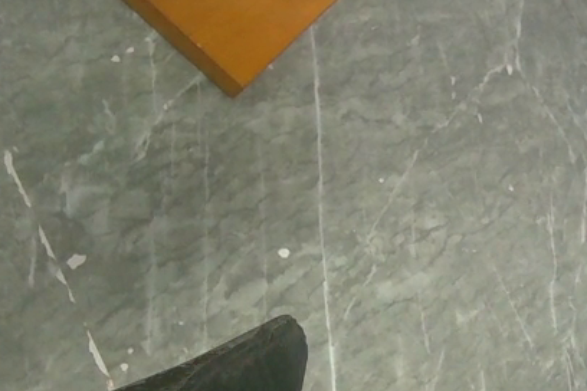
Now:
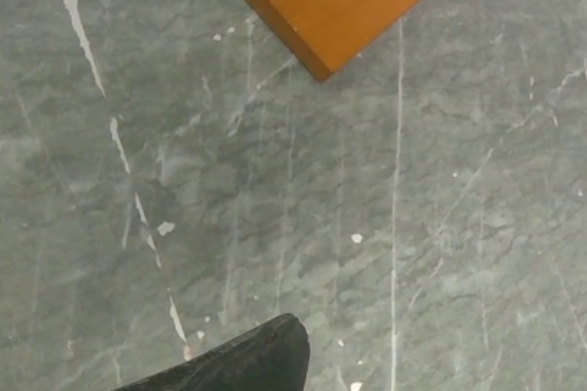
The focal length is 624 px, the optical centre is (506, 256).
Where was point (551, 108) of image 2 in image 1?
[475, 106]
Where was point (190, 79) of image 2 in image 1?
[90, 104]
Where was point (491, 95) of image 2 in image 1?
[412, 97]
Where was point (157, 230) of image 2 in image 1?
[67, 264]
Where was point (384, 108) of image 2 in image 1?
[302, 119]
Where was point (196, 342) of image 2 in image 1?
[120, 375]
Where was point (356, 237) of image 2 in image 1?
[283, 252]
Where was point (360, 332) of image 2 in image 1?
hidden
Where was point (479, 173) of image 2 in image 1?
[406, 176]
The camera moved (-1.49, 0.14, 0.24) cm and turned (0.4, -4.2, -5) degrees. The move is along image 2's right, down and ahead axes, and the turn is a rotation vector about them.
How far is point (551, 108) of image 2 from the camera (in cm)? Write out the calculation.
Same point in image 1: (475, 106)
Lens distortion: small
Without the rotation = (475, 106) rotated by (-0.4, 4.2, 5) degrees = (534, 110)
Parallax in x = 534 − 551 = -17 px
Pixels from centre = 534 − 506 = 28 px
Depth = (focal length × move right − pixels from centre × move ahead) / parallax = (624 × (-1.49) − 28 × 0.24) / (-17) = (-929.76 − 6.72) / (-17) = -936.48 / (-17) = 55.1 cm
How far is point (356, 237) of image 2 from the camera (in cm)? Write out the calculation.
Same point in image 1: (283, 252)
Lens distortion: small
Without the rotation = (283, 252) rotated by (-0.4, 4.2, 5) degrees = (334, 239)
Parallax in x = 334 − 356 = -22 px
Pixels from centre = 334 − 506 = -172 px
Depth = (focal length × move right − pixels from centre × move ahead) / parallax = (624 × (-1.49) − (-172) × 0.24) / (-22) = (-929.76 − (-41.28)) / (-22) = -888.48 / (-22) = 40.4 cm
